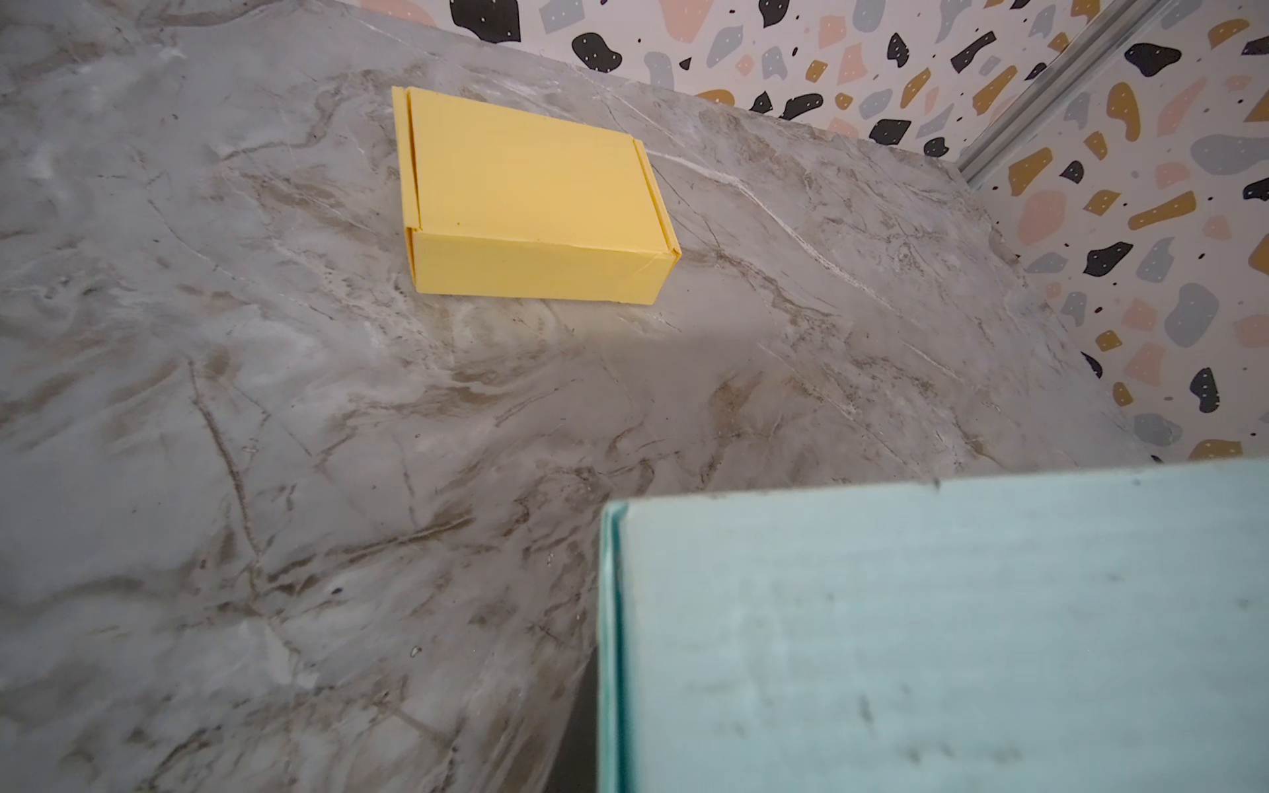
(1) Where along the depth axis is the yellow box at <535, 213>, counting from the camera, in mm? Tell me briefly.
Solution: The estimated depth of the yellow box at <535, 213> from the camera is 245 mm.
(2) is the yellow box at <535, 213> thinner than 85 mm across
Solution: No.
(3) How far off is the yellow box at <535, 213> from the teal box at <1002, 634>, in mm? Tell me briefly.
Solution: Straight-line distance, the teal box at <1002, 634> to the yellow box at <535, 213>: 249 mm.
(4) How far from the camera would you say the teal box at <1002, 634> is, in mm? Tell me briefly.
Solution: In camera coordinates, the teal box at <1002, 634> has a depth of 56 mm.
